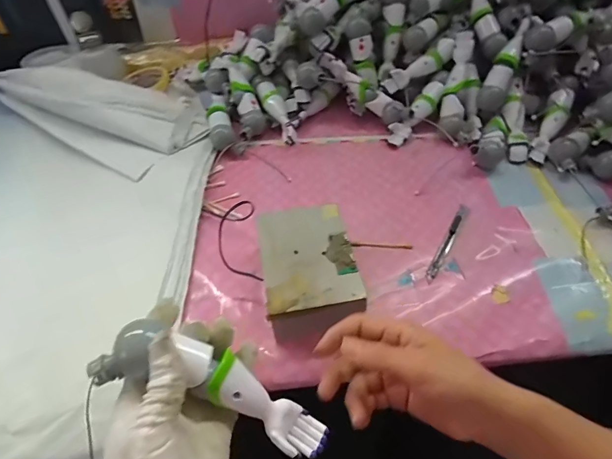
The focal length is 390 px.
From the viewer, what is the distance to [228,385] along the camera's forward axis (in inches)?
9.98

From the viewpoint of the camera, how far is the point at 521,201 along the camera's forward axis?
1.647 feet

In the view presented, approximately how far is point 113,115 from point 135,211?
0.147 meters

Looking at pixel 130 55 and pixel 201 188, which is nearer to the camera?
pixel 201 188

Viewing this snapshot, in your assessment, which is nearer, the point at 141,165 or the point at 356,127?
the point at 141,165

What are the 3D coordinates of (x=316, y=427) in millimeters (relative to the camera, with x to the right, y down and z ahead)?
(7, 138, 272)

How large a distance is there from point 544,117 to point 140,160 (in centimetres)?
56.6

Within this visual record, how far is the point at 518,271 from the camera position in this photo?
43.0cm

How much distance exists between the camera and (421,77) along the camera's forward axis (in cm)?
60.1

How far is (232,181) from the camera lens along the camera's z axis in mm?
540

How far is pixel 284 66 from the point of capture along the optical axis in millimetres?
633

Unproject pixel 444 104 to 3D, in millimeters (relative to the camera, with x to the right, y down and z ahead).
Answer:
(201, -182, 569)

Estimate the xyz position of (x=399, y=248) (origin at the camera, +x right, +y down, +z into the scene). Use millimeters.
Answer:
(110, 23, 457)

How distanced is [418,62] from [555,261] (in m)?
0.337

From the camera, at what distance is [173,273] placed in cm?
43.3

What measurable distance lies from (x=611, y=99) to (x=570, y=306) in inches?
10.81

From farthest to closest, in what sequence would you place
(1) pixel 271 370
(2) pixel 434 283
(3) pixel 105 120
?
1. (3) pixel 105 120
2. (2) pixel 434 283
3. (1) pixel 271 370

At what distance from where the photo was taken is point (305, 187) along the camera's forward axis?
0.534 m

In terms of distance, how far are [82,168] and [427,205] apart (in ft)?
1.552

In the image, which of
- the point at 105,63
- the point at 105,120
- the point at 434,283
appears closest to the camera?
the point at 434,283

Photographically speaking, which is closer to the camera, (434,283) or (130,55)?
(434,283)

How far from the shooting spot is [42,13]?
68.0 cm

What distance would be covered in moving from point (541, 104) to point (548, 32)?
0.336 ft
